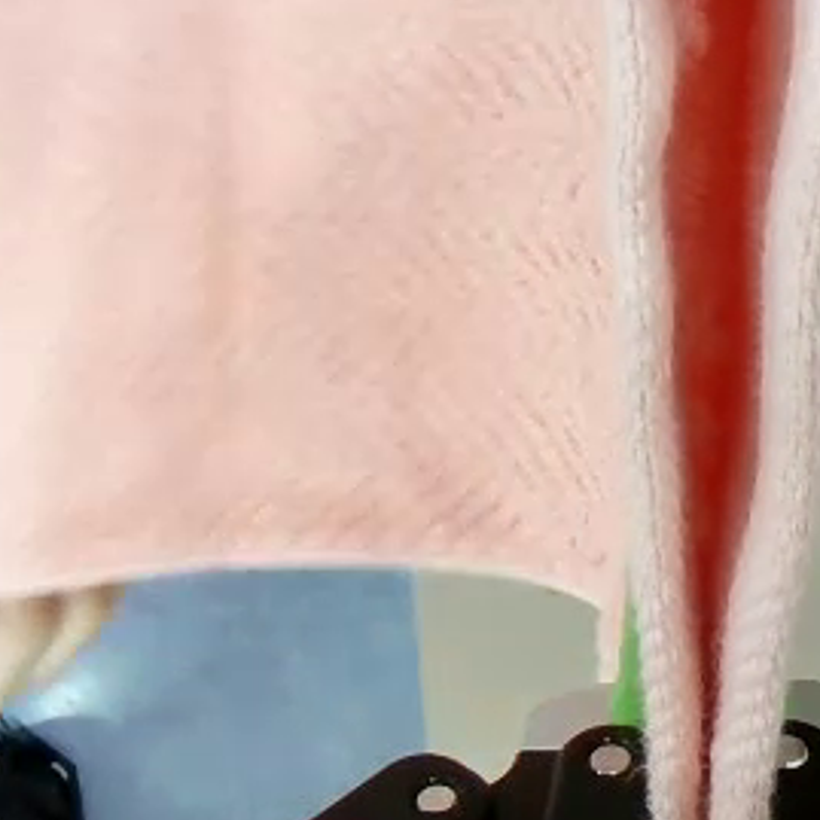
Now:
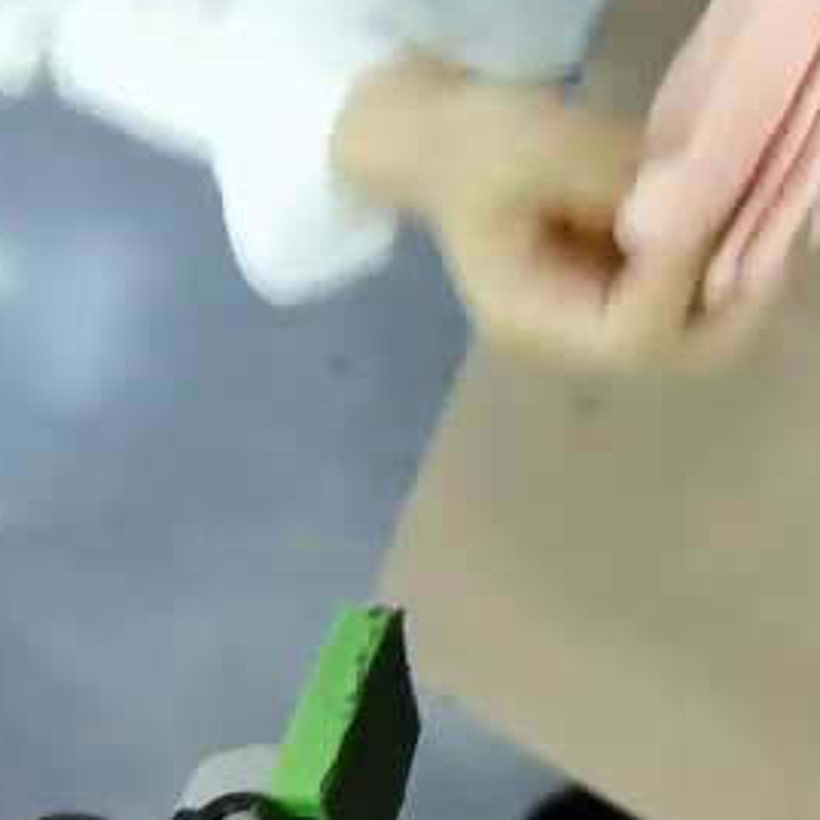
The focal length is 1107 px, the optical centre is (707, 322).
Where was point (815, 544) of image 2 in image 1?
out of view
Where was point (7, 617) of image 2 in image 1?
[167, 800]
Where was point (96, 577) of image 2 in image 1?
[228, 738]
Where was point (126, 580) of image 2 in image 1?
[257, 731]
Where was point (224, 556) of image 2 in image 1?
[334, 679]
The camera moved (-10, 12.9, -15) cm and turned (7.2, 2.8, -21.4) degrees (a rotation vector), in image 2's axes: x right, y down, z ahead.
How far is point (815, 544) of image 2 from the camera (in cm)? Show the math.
Match in image 1: out of view, so can't triangulate
Depth ≈ 70.7 cm
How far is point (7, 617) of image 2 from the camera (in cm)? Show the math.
Match in image 1: (167, 800)
Lens distortion: too large to triangulate
Depth ≈ 215.8 cm
